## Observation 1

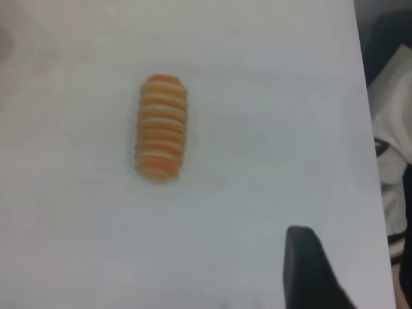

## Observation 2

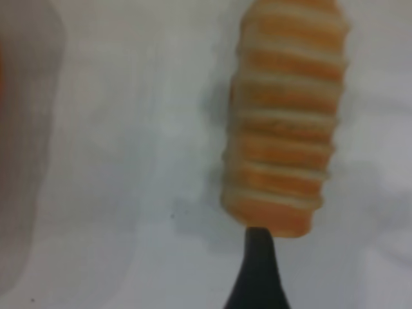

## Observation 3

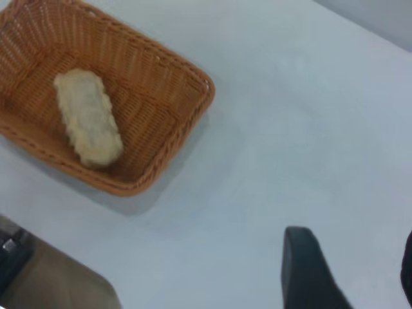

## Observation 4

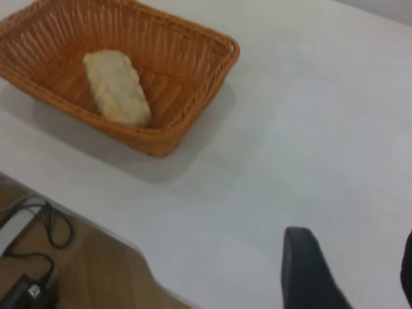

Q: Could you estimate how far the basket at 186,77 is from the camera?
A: approximately 56.6 centimetres
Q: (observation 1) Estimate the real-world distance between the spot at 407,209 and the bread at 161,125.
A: approximately 48.0 centimetres
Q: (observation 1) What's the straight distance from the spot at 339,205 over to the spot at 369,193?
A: approximately 4.7 centimetres
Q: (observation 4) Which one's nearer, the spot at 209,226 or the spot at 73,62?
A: the spot at 209,226
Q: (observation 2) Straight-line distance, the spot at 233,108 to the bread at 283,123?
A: approximately 3.2 centimetres
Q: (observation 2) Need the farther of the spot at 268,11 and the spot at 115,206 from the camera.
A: the spot at 115,206
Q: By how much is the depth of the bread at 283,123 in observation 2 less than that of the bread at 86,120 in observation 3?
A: 28.4 centimetres
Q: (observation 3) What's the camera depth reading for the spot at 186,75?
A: approximately 51.3 centimetres
